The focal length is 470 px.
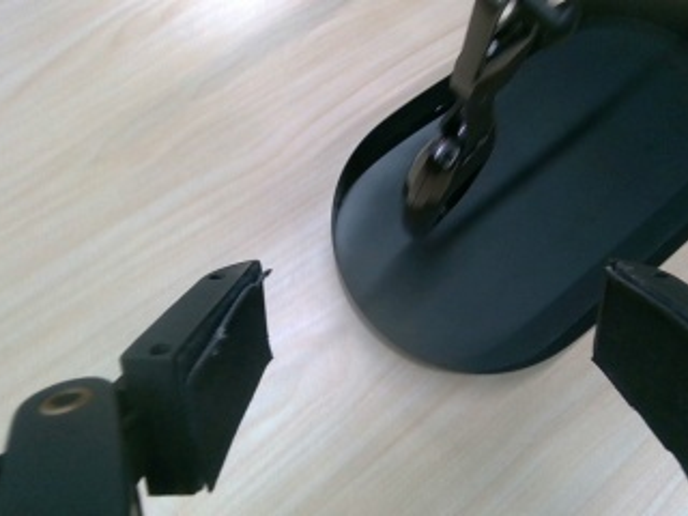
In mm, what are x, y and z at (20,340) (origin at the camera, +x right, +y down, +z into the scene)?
(-166, 43, 256)

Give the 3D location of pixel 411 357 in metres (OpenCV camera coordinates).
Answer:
(0.037, 0.053, 0.247)

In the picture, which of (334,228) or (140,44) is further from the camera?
(140,44)

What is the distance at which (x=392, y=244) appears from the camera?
26.4 centimetres

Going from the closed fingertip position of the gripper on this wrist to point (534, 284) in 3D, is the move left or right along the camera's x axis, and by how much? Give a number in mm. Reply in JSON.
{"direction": "right", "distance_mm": 88}

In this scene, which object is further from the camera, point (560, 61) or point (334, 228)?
point (560, 61)

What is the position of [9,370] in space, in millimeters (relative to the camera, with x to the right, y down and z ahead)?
(-168, 57, 252)

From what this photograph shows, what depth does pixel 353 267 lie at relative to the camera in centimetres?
26.1

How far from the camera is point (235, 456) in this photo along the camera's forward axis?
0.778ft

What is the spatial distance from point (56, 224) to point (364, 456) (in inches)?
8.27

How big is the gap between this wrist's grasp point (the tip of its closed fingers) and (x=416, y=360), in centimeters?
14.4

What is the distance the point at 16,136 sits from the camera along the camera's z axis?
0.950 ft

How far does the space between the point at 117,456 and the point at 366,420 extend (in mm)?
197

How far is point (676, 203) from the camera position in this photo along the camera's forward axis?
0.875ft

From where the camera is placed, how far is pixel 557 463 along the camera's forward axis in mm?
232

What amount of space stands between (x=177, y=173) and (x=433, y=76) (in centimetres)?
16.9

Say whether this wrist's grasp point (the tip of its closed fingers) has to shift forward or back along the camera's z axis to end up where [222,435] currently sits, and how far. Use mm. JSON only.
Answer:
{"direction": "back", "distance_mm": 35}

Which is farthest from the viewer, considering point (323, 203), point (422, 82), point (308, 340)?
point (422, 82)

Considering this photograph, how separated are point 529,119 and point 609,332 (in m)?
0.23

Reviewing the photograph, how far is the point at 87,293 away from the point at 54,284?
0.02 meters

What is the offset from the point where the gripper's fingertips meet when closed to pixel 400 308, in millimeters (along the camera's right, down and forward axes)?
(11, 20, 142)

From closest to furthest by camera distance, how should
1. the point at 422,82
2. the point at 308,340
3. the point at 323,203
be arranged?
the point at 308,340
the point at 323,203
the point at 422,82

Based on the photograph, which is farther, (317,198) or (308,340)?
(317,198)

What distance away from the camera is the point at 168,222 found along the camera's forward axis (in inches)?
10.71

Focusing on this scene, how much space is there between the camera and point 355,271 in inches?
10.23

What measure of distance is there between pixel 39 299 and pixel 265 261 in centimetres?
11.9

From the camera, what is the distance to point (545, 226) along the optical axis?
0.27m
